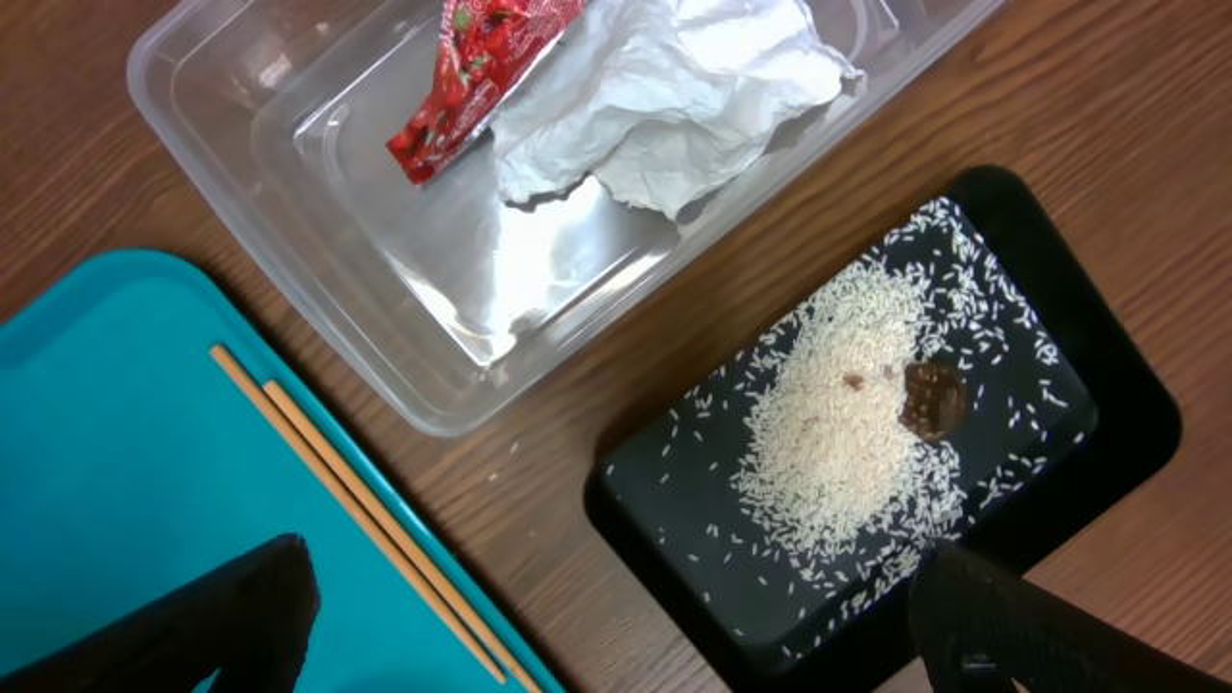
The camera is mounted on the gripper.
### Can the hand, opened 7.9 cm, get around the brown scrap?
yes

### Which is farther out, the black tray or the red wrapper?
the black tray

